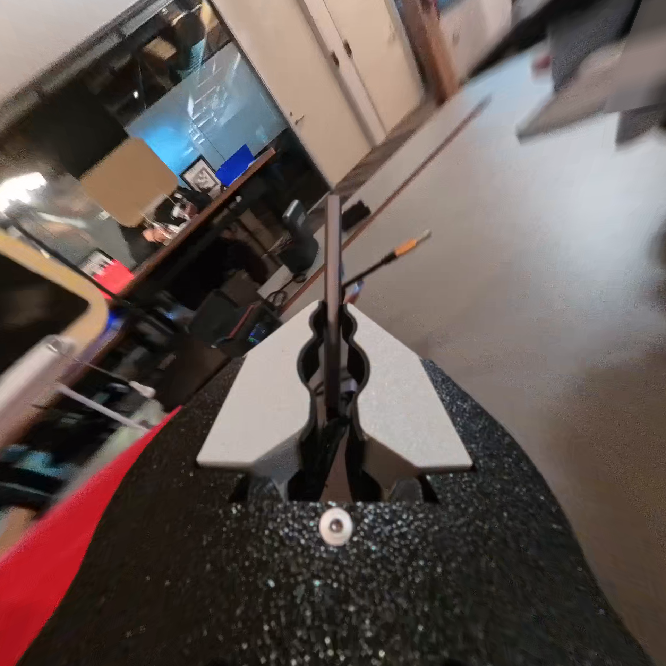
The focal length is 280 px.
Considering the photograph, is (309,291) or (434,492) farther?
(309,291)

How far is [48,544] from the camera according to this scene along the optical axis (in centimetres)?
17.9

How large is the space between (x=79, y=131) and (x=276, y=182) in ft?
9.463

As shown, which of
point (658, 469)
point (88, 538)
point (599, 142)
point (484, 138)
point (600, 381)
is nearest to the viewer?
point (658, 469)

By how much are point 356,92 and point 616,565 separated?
16.241ft

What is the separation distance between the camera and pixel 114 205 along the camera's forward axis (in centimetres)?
125.3

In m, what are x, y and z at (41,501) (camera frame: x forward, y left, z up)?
(0.500, 0.521, -0.301)

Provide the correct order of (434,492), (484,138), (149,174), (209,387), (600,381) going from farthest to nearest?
(149,174) → (484,138) → (600,381) → (209,387) → (434,492)

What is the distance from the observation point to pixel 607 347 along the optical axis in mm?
146

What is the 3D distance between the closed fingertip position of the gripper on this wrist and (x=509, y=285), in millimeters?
145

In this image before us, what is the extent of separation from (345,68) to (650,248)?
15.802ft

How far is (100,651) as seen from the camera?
0.122 feet

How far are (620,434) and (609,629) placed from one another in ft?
0.381

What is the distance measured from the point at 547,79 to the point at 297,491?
2.072ft

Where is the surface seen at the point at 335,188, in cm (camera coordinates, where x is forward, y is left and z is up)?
(396.4, -3.2, 205.5)

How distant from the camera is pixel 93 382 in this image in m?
1.461

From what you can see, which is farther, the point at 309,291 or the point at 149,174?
the point at 149,174

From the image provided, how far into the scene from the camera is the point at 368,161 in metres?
3.827

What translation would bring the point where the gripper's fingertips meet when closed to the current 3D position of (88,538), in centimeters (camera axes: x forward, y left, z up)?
(3.2, 16.1, -15.1)

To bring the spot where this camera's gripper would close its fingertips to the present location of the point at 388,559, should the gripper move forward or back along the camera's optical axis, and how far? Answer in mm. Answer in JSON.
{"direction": "back", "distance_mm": 106}

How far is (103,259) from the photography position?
6.665 feet

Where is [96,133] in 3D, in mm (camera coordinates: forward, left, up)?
(1114, 941, 796)

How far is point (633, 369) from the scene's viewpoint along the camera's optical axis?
0.439ft

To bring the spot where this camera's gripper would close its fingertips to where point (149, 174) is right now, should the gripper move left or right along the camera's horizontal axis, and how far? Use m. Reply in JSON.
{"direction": "left", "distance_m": 0.838}

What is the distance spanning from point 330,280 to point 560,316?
147 mm

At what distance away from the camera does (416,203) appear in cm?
39.9

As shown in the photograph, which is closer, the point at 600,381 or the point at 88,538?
the point at 600,381
